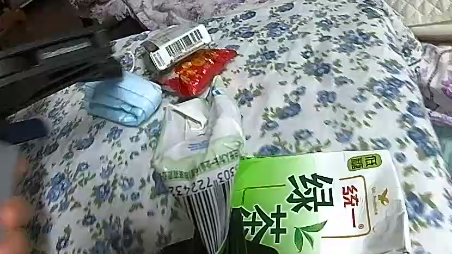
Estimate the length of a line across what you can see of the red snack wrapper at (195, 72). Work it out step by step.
Real size ≈ 5.0 cm
Opposite edges: (176, 93), (217, 48)
Apparent size = √((217 - 176)² + (93 - 48)²) = 61 px
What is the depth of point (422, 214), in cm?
14.7
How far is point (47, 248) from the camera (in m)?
0.20
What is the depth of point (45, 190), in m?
0.24
